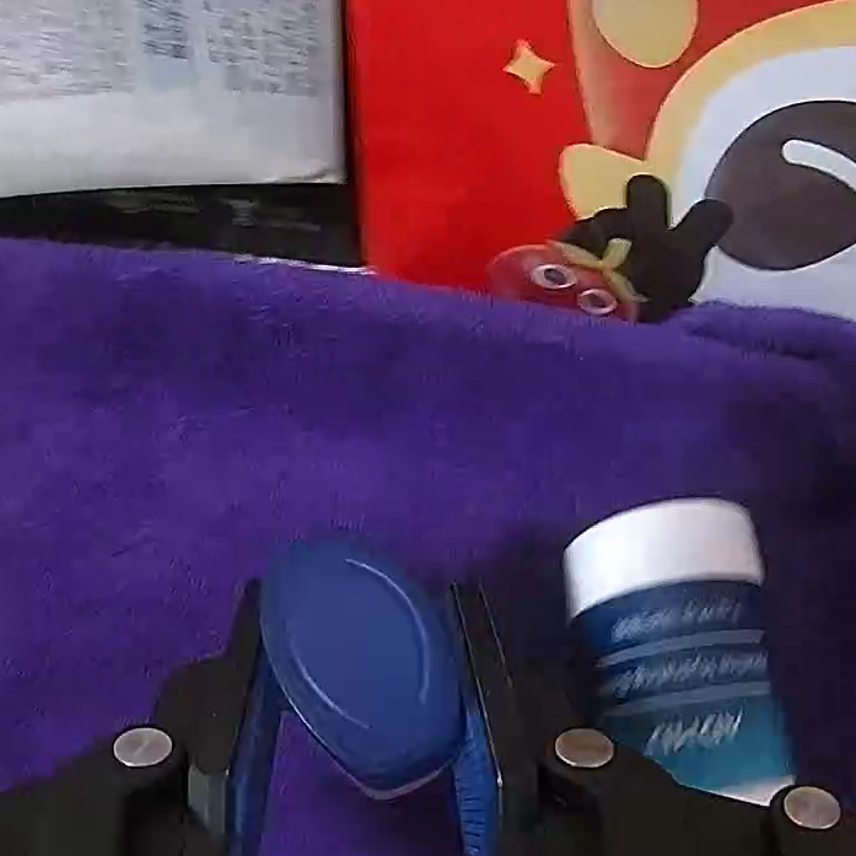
The blue lid seen at 357,649 is at a depth of 9.7 centimetres.
A gripper closing on the blue lid seen at 357,649 needs an opening of about 2.4 centimetres.
